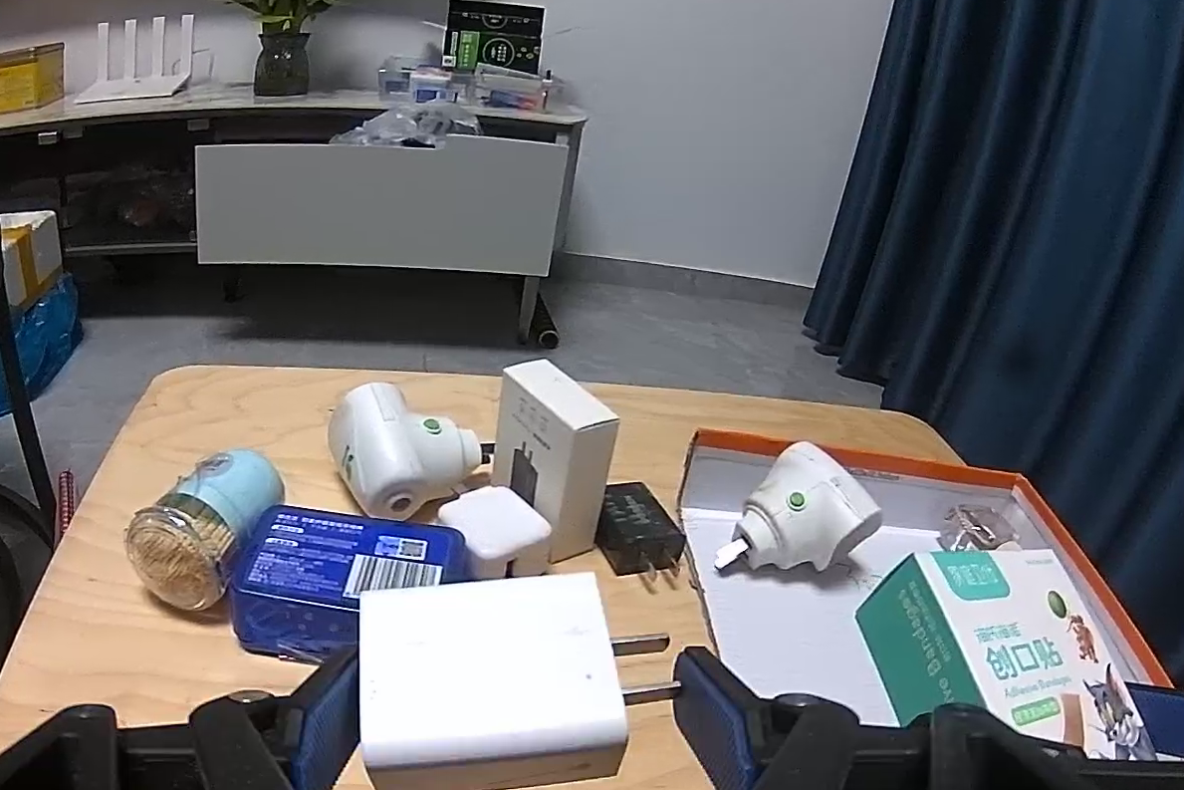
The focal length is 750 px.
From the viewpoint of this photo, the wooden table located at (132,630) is 26.8 centimeters away.
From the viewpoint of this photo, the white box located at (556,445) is 30.7 centimeters away.
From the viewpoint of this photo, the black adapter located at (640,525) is 33.7 centimeters away.
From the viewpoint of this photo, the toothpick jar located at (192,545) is 25.9 centimeters away.
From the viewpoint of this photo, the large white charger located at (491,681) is 13.2 centimeters away.
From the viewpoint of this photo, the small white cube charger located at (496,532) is 30.8 centimeters away.
